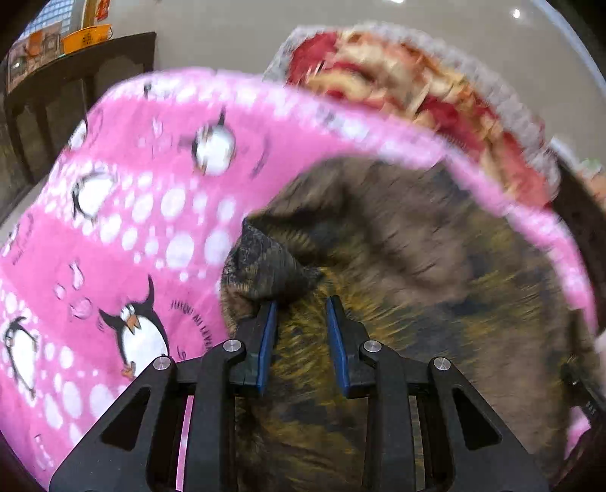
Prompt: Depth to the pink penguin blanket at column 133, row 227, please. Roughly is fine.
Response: About 13 centimeters.

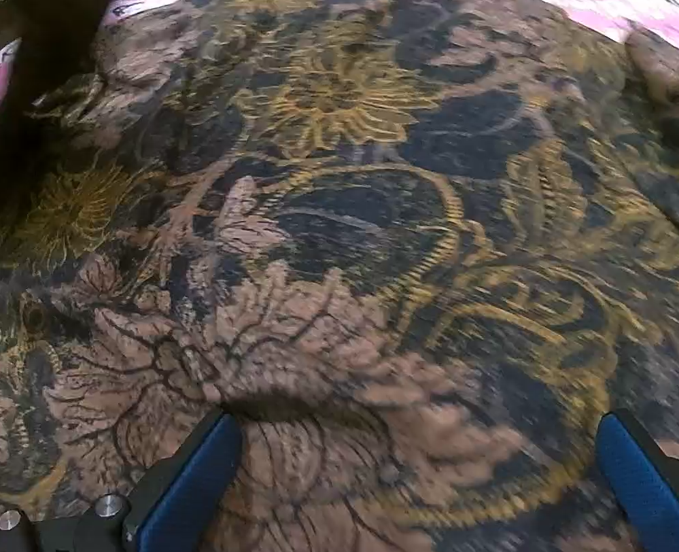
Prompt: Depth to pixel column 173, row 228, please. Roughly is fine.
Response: About 17 centimeters.

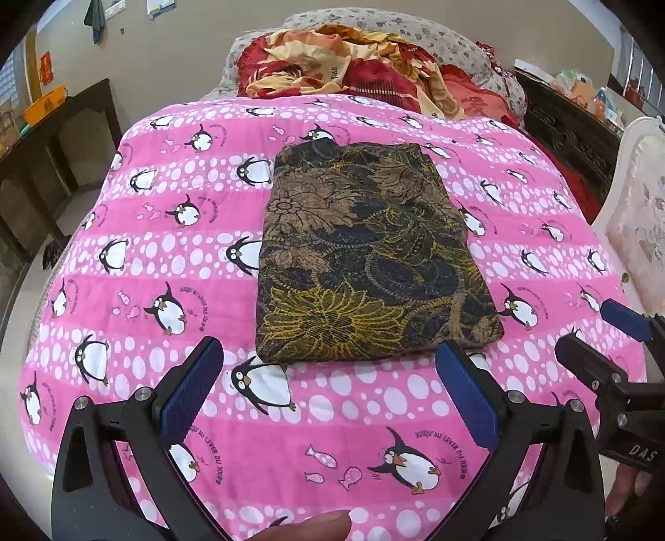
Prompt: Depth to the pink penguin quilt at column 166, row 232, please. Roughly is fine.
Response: About 27 centimeters.

